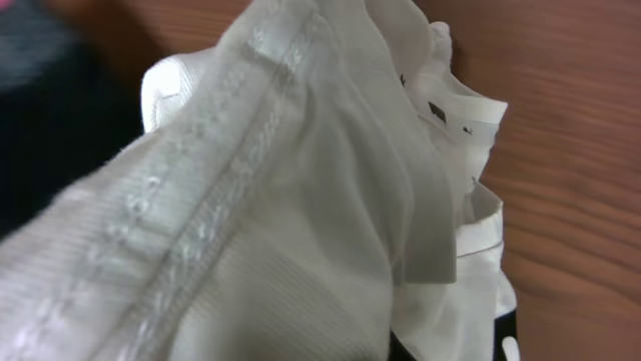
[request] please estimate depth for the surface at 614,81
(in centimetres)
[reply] The surface at 614,81 sits about 20.0 cm away.
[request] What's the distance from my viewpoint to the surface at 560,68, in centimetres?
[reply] Maybe 20.3 cm.
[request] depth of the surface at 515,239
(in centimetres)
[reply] Depth: 20.2 cm.
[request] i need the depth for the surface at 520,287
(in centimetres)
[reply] About 20.2 cm from the camera.
